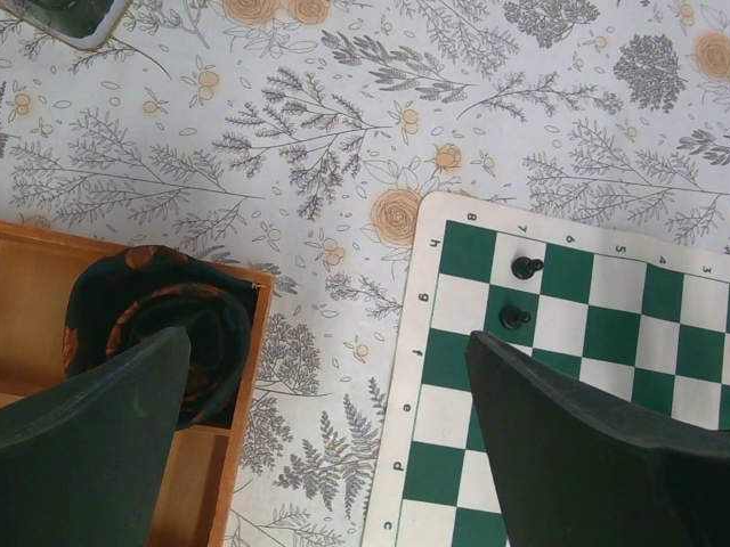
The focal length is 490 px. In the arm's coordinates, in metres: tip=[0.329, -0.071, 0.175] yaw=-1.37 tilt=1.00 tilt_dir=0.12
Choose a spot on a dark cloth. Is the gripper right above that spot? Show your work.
Dark cloth: pixel (147, 290)
Going straight down, the gripper lands at: (297, 339)
Offset right in the image ≈ -0.079 m
Offset up in the image ≈ 0.024 m
Image right, in the arm's axes = (cos(yaw), sin(yaw)) = (cos(-1.37), sin(-1.37)) = (0.199, -0.980)
Image up, in the arm's axes = (-sin(yaw), cos(yaw)) = (0.980, 0.199)
Move = offset right × image right + offset up × image up = -0.079 × (0.199, -0.980) + 0.024 × (0.980, 0.199) = (0.008, 0.082) m
New position = tip + move = (0.329, -0.071) + (0.008, 0.082) = (0.337, 0.011) m
Distance to move = √(0.008² + 0.082²) = 0.082 m
Lined up (within 0.02 m)? 0.082 ≥ 0.02, so no
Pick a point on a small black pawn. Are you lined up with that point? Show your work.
Small black pawn: pixel (513, 318)
Going straight down, the gripper lands at: (297, 339)
Offset right in the image ≈ 0.143 m
Offset up in the image ≈ 0.015 m
Image right, in the arm's axes = (cos(yaw), sin(yaw)) = (cos(-1.37), sin(-1.37)) = (0.199, -0.980)
Image up, in the arm's axes = (-sin(yaw), cos(yaw)) = (0.980, 0.199)
Move = offset right × image right + offset up × image up = 0.143 × (0.199, -0.980) + 0.015 × (0.980, 0.199) = (0.043, -0.137) m
New position = tip + move = (0.329, -0.071) + (0.043, -0.137) = (0.372, -0.208) m
Distance to move = √(0.043² + (-0.137)²) = 0.144 m
Lined up (within 0.02 m)? 0.144 ≥ 0.02, so no
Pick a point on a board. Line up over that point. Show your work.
Board: pixel (645, 325)
Going straight down, the gripper lands at: (297, 339)
Offset right in the image ≈ 0.245 m
Offset up in the image ≈ 0.011 m
Image right, in the arm's axes = (cos(yaw), sin(yaw)) = (cos(-1.37), sin(-1.37)) = (0.199, -0.980)
Image up, in the arm's axes = (-sin(yaw), cos(yaw)) = (0.980, 0.199)
Move = offset right × image right + offset up × image up = 0.245 × (0.199, -0.980) + 0.011 × (0.980, 0.199) = (0.060, -0.238) m
New position = tip + move = (0.329, -0.071) + (0.060, -0.238) = (0.389, -0.309) m
Distance to move = √(0.060² + (-0.238)²) = 0.245 m
Lined up before moving (within 0.02 m)? 0.245 ≥ 0.02, so no
